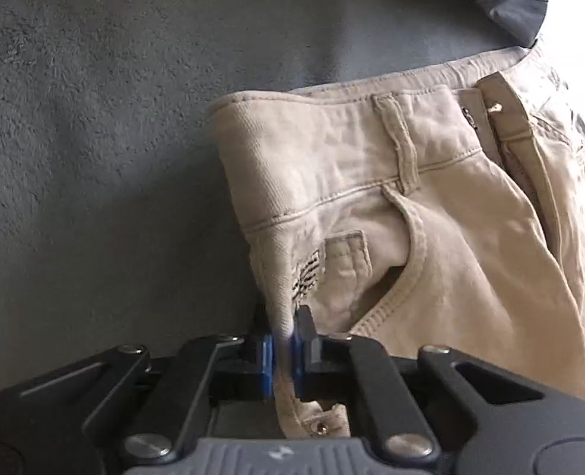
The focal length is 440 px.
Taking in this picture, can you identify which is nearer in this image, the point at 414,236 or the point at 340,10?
the point at 414,236

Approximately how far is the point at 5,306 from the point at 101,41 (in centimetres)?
12.0

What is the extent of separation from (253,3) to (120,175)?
117mm

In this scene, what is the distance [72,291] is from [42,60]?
3.89 inches

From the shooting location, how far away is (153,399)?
0.073m

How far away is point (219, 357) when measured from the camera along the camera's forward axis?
9.8 cm

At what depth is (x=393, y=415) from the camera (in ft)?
0.229

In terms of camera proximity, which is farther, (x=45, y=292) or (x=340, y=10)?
(x=340, y=10)

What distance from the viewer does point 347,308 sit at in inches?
6.88

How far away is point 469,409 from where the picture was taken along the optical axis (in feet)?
0.229

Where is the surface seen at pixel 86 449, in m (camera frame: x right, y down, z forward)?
(-0.031, 0.033, 0.057)

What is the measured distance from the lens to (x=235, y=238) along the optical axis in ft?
0.639

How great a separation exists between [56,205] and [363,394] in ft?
0.453

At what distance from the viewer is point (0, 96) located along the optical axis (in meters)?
0.148

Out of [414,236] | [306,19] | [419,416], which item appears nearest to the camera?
[419,416]

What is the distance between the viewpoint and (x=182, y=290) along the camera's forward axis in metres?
0.180

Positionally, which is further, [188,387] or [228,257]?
[228,257]

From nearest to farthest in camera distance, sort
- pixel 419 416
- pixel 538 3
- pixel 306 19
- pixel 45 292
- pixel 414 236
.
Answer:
pixel 419 416 → pixel 45 292 → pixel 414 236 → pixel 306 19 → pixel 538 3

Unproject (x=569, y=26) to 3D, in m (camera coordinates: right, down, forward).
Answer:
(0.347, -0.253, 0.428)

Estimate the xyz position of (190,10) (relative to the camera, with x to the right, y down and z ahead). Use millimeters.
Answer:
(-50, -110, 193)

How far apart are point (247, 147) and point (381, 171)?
73mm

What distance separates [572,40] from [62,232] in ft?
1.810

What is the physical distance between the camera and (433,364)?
0.284 feet
